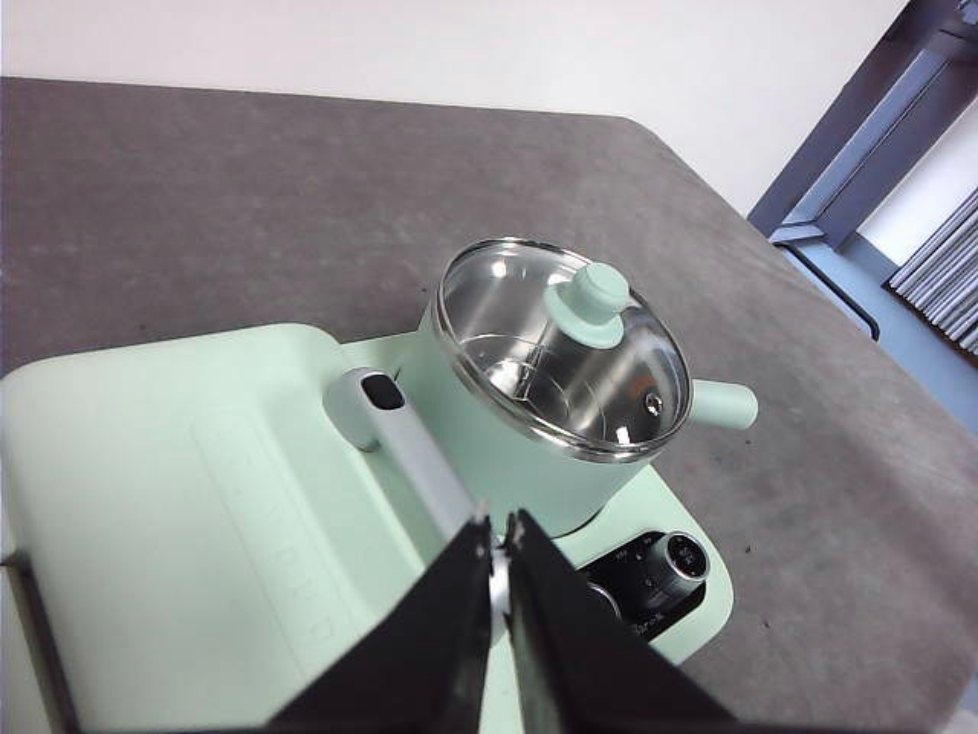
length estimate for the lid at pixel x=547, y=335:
15.0 centimeters.
